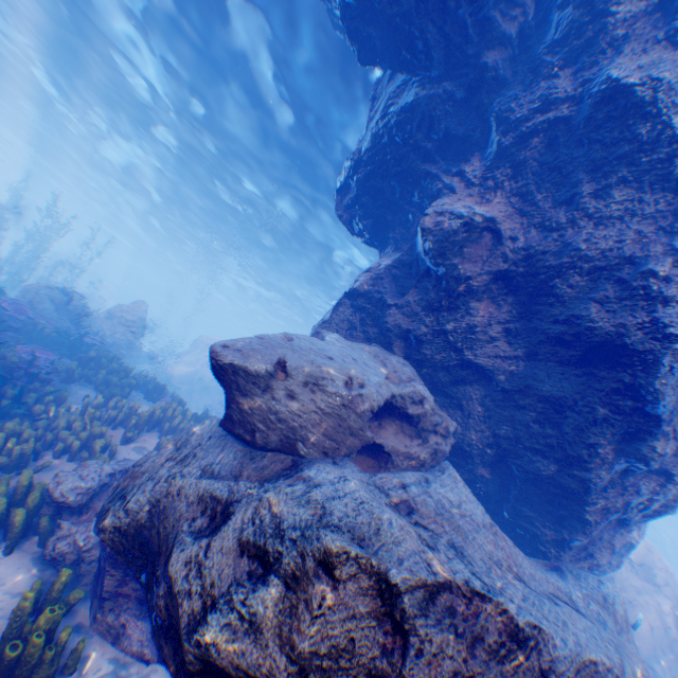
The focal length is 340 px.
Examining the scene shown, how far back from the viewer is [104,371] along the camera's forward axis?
10195 millimetres

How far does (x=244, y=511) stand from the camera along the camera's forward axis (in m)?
3.16

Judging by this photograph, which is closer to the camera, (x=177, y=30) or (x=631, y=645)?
(x=631, y=645)

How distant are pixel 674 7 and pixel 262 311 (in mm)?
46044

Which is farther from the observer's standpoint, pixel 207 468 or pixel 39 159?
pixel 39 159

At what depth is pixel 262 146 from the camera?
1480 centimetres

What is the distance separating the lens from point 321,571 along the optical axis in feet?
8.32

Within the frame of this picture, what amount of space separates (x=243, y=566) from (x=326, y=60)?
479 inches

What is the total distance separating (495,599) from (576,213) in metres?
5.21

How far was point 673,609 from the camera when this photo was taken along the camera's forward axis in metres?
11.7

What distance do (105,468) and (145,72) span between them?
1648 centimetres

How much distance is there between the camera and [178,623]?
2.64 meters

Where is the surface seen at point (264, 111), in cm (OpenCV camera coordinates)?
(-283, -862, 1286)

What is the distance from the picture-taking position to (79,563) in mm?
4902

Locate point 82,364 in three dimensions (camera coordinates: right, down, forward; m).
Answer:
(-7.85, 0.79, 10.36)

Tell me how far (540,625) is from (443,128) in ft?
23.3

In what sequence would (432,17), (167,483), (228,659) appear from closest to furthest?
(228,659), (167,483), (432,17)

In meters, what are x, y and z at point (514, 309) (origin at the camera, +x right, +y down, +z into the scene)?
(2.98, -0.50, 5.77)

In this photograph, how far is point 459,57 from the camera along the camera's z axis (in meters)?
5.55

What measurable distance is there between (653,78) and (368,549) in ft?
21.7

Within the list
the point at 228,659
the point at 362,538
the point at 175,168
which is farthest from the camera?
the point at 175,168

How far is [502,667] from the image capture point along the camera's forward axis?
8.62 ft

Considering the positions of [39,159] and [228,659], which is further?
[39,159]
